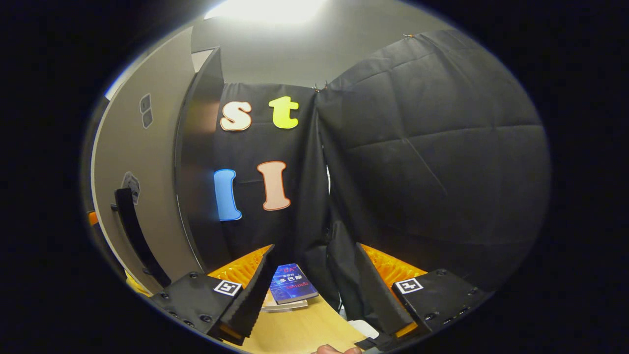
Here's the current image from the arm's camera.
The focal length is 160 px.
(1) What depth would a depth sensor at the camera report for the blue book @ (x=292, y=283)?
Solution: 50.4 cm.
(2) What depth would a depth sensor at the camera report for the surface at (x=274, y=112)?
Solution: 90.0 cm.
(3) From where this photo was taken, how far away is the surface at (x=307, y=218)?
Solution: 94.0 cm.
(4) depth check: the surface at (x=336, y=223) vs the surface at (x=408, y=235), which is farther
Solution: The surface at (x=336, y=223).
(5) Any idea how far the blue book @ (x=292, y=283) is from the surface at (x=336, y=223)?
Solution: 48.4 cm.
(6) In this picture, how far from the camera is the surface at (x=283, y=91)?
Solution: 93.8 cm.
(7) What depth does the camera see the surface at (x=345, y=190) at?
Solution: 79.7 cm.
